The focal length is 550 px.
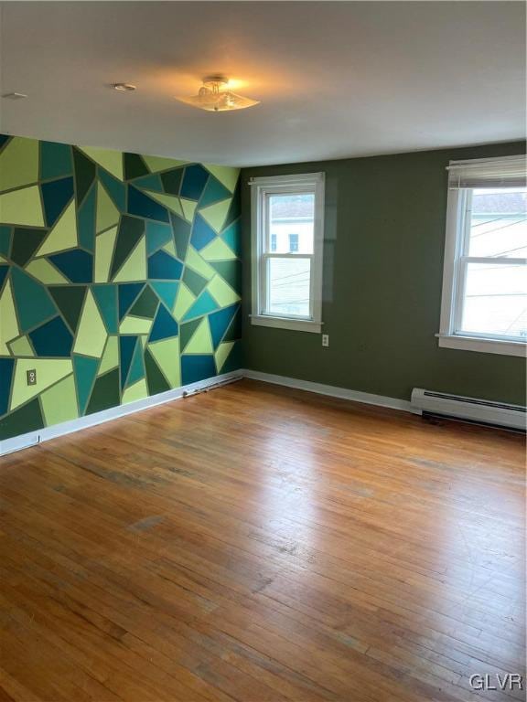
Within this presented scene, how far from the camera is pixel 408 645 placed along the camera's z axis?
6.94 feet

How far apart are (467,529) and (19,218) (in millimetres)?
3404

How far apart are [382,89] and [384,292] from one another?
2.45 metres

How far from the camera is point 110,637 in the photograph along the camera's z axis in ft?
7.08

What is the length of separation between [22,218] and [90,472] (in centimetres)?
178

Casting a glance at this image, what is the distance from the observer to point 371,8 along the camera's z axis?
1605mm

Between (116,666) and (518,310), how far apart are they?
3.63m

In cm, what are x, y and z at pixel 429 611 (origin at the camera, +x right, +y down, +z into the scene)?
(69, 109, 231)

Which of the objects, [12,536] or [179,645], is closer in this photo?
[179,645]

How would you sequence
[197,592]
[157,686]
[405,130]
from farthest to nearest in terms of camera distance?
1. [405,130]
2. [197,592]
3. [157,686]

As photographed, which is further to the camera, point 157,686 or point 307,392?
point 307,392

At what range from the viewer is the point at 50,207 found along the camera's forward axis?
155 inches

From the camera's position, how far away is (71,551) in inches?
107

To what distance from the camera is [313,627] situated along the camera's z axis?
2219 mm

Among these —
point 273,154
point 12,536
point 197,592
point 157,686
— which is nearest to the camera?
point 157,686

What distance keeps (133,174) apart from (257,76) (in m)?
2.47

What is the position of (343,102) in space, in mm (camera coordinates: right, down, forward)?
(401, -1244, 2770)

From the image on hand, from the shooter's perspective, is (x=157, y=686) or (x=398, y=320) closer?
(x=157, y=686)

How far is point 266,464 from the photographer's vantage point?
3.73 meters

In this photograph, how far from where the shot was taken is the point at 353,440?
13.7 ft

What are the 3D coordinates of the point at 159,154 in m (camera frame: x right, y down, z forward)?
(-0.84, -1.59, 4.46)

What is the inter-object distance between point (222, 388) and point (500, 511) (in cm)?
299

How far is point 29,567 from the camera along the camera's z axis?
102 inches
